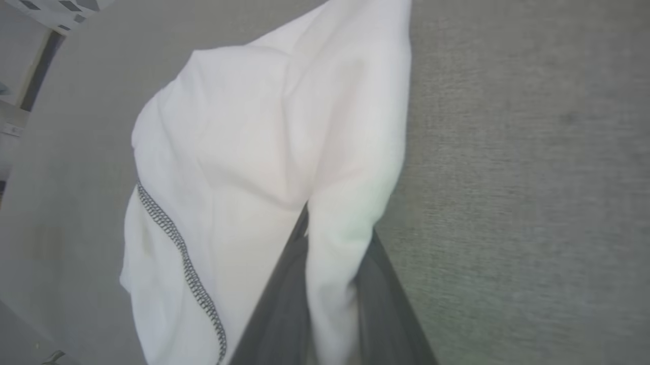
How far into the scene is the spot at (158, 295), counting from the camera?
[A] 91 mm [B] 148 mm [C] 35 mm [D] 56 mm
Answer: [B]
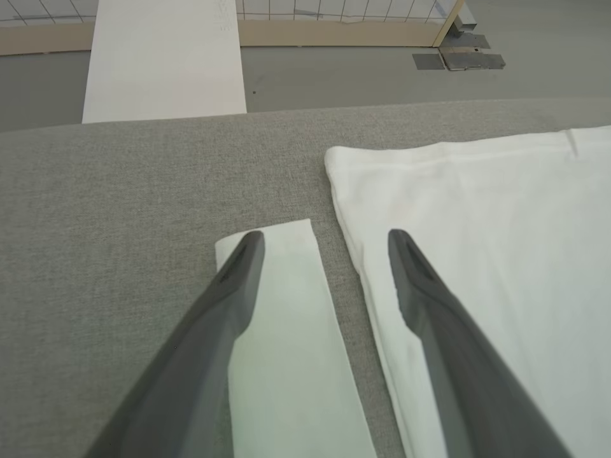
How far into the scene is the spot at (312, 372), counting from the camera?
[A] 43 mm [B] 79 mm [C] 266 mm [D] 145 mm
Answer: [D]
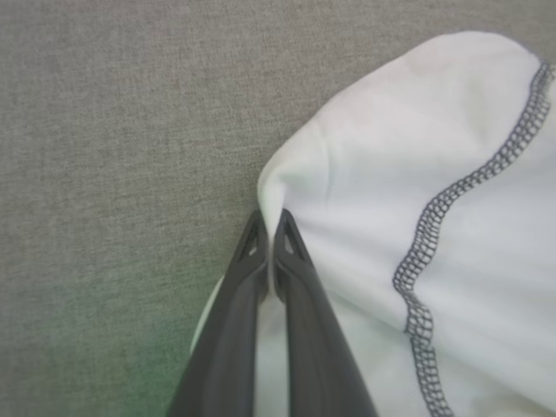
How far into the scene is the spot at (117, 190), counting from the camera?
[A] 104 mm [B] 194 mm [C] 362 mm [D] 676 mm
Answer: [A]
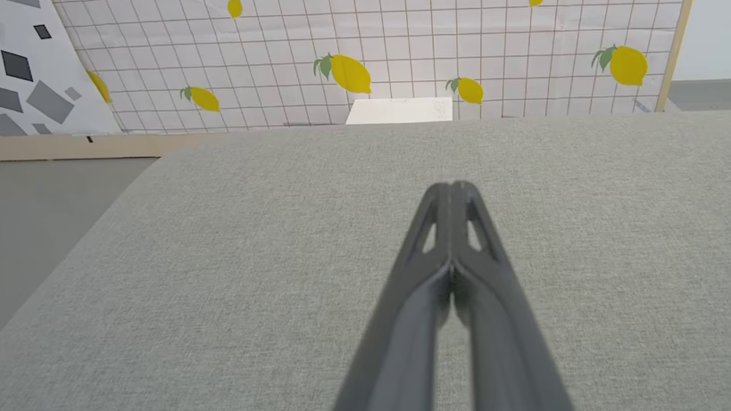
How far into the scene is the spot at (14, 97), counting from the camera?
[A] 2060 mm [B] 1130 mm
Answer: [B]
